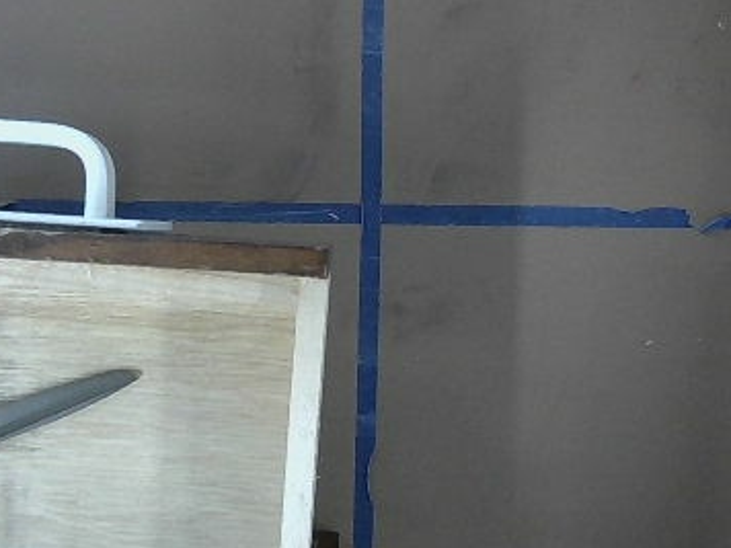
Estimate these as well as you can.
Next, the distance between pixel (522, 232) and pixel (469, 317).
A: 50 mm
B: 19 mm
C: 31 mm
A

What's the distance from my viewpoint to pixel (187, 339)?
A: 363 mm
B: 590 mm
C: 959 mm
A

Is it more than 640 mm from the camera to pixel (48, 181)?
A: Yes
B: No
B

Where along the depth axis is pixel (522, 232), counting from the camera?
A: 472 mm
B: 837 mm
A

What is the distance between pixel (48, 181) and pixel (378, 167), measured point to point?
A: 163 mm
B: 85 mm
A

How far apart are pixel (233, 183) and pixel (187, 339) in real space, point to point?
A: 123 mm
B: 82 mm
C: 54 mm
A

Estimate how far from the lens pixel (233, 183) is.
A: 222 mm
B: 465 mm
B

